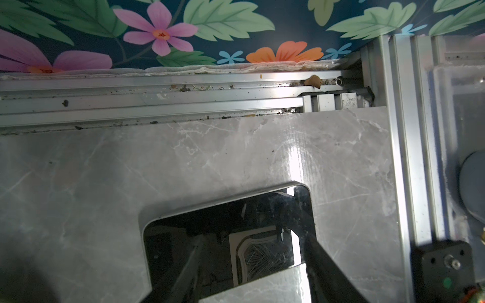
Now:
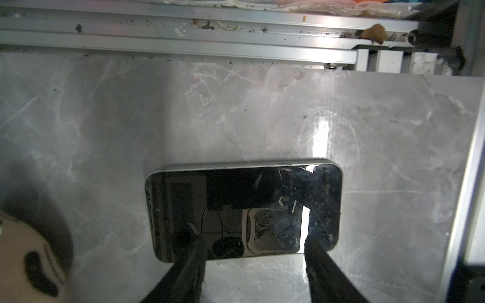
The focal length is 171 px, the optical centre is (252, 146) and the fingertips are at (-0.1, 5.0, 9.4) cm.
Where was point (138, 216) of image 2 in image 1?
[135, 269]
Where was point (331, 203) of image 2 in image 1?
[306, 216]
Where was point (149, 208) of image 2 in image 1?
[147, 257]
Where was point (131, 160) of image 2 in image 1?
[127, 215]
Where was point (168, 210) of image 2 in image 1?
[166, 256]
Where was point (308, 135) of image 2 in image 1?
[278, 165]
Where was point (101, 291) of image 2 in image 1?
out of view
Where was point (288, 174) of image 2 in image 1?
[267, 199]
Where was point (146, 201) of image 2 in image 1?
[143, 252]
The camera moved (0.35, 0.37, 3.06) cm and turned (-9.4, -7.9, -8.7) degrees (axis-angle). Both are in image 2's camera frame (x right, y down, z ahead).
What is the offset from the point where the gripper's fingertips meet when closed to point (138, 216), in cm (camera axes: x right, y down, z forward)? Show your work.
Match in image 1: (135, 269)
Lens distortion: small
Without the rotation = (135, 269) rotated by (9.4, 7.9, 8.7) degrees = (162, 209)
Shift in x = 162 - 138 = 24 px
Pixels from centre = 162 - 252 = -90 px
Depth = (focal length · move right - pixels from centre · move ahead) / shift = (171 · 0.35 - (-90) · 3.06) / 24 = (59.85 - (-275.4)) / 24 = 335.25 / 24 = 14.0 cm
Right of the camera ≈ -9.5 cm
Down from the camera ≈ 5.4 cm
Offset = (right, down, depth) - fingertips = (-9.5, 5.4, 14.0) - (-0.1, 5.0, 9.4) = (-9.4, 0.4, 4.6) cm
Between the fingers? no
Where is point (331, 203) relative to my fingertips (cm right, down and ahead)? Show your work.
Match in image 1: (306, 216)
Lens distortion: small
Without the rotation = (306, 216) rotated by (9.4, 7.9, 8.7) degrees = (320, 197)
Shift in x = 320 - 331 = -11 px
Pixels from centre = 320 - 252 = 68 px
Depth = (focal length · move right - pixels from centre · move ahead) / shift = (171 · 0.35 - 68 · 3.06) / (-11) = (59.85 - 208.08) / (-11) = -148.23 / (-11) = 13.5 cm
Right of the camera ≈ 6.2 cm
Down from the camera ≈ 4.2 cm
Offset = (right, down, depth) - fingertips = (6.2, 4.2, 13.5) - (-0.1, 5.0, 9.4) = (6.3, -0.8, 4.1) cm
Between the fingers? no
